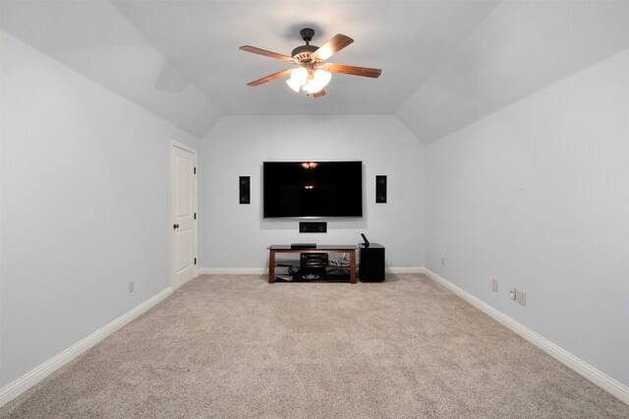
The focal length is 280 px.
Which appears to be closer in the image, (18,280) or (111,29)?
(18,280)

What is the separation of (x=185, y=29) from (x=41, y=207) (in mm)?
1743

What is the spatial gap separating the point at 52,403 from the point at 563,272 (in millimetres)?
3554

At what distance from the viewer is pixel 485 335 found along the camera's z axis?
2.51 m

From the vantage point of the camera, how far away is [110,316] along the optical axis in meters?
2.63

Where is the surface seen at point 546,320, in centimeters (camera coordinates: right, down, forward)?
(187, 89, 228)

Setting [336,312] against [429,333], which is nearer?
[429,333]

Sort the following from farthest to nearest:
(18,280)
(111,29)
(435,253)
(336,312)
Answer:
(435,253) > (336,312) > (111,29) > (18,280)

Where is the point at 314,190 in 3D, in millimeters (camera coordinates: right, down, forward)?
(8, -315, 4652)

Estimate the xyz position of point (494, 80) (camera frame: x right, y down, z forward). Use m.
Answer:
(1.65, -1.18, 2.58)

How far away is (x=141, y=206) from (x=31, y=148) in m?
1.29

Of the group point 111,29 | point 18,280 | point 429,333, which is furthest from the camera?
point 429,333

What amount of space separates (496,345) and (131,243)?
359 centimetres

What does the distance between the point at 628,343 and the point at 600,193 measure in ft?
3.05

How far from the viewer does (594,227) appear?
1.91 m

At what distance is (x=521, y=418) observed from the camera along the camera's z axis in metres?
1.54

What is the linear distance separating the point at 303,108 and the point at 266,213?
1763 mm

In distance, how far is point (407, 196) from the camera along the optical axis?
476 centimetres

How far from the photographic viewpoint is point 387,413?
1.59 m

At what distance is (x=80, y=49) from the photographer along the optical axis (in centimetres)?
212

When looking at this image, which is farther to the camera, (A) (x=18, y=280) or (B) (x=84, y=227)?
(B) (x=84, y=227)

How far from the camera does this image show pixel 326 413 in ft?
5.22

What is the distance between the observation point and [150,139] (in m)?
3.33
